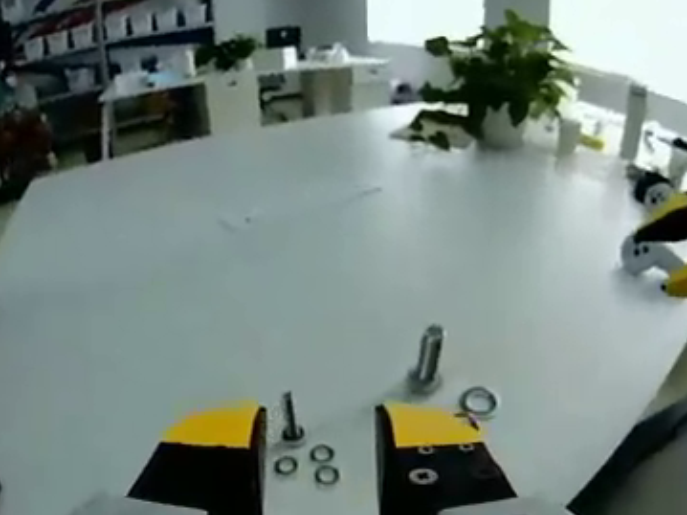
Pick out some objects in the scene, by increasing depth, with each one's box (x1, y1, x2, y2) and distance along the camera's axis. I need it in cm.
- metal ring washer: [459, 387, 499, 419]; 31.8 cm
- metal bolt: [408, 324, 444, 394]; 33.6 cm
- green potted plant: [411, 10, 576, 147]; 83.9 cm
- white cabinet: [203, 69, 262, 134]; 294.6 cm
- green potted plant: [195, 34, 258, 73]; 320.6 cm
- white storage bin: [71, 21, 94, 50]; 403.4 cm
- white storage bin: [105, 13, 130, 40]; 415.4 cm
- white storage bin: [155, 6, 180, 33]; 438.9 cm
- white storage bin: [184, 4, 209, 27]; 455.4 cm

